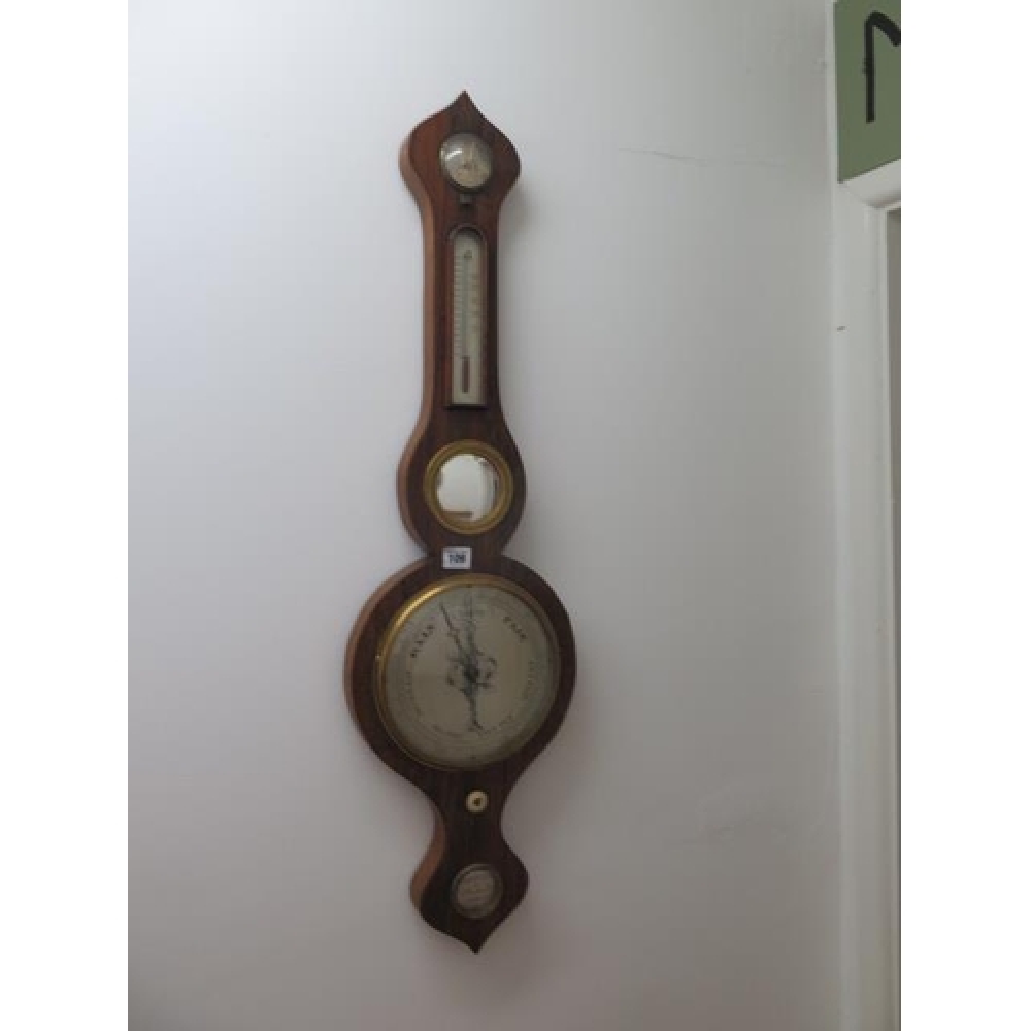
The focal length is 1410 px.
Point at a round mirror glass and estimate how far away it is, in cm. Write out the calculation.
Location: (467, 489)
Opposite edges: (460, 524), (473, 454)
Size in pixels = √((473 − 460)² + (524 − 454)²) = 71 px
True size ≈ 8.0 cm
Depth = focal length × true size / size in pixels = 1410 × 8.0 / 71 = 158.9 cm
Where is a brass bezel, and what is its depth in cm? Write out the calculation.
Location: (419, 605)
Opposite edges: (396, 745), (520, 586)
Size in pixels = √((520 − 396)² + (745 − 586)²) = 202 px
True size ≈ 21.8 cm
Depth = focal length × true size / size in pixels = 1410 × 21.8 / 202 = 152.2 cm
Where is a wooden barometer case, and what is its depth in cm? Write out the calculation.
Location: (462, 601)
Opposite edges: (462, 93), (462, 941)
Size in pixels = 941 − 93 = 848 px
True size ≈ 94.3 cm
Depth = focal length × true size / size in pixels = 1410 × 94.3 / 848 = 156.8 cm
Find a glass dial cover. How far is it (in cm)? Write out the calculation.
Location: (467, 673)
Opposite edges: (423, 761), (510, 582)
Size in pixels = √((510 − 423)² + (761 − 582)²) = 199 px
True size ≈ 22.2 cm
Depth = focal length × true size / size in pixels = 1410 × 22.2 / 199 = 157.3 cm
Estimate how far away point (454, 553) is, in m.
1.567
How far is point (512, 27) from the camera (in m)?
1.643
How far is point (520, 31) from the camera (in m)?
1.647
